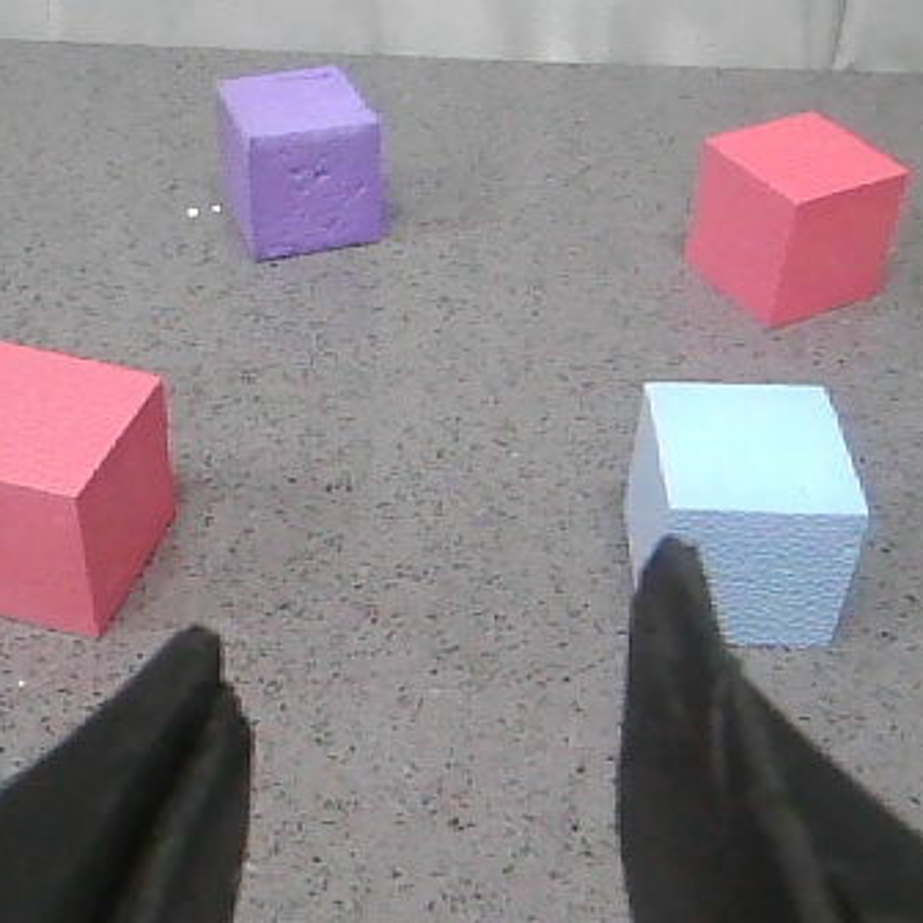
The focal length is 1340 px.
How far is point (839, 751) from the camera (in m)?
0.40
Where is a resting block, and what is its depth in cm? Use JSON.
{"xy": [34, 471], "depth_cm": 39.2}
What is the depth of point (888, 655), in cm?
43.0
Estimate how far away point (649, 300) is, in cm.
58.5
